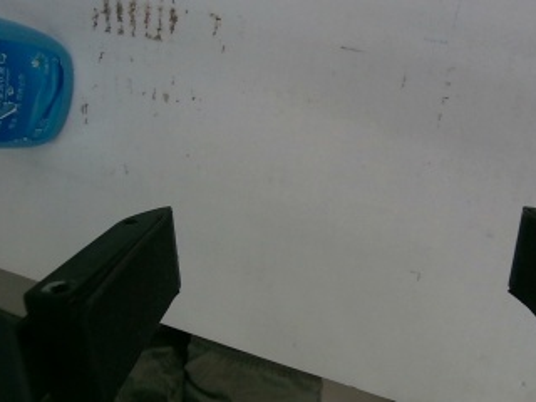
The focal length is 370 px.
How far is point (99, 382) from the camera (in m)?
0.064
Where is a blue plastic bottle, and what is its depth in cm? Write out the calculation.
Pixel: (12, 62)
Edge pixels: (14, 24), (14, 146)
Size in the image = 146 - 24 = 122 px
True size ≈ 8.2 cm
Depth = focal length * true size / size in the image = 370 * 8.2 / 122 = 24.9 cm
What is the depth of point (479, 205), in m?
0.231
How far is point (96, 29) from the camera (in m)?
0.273
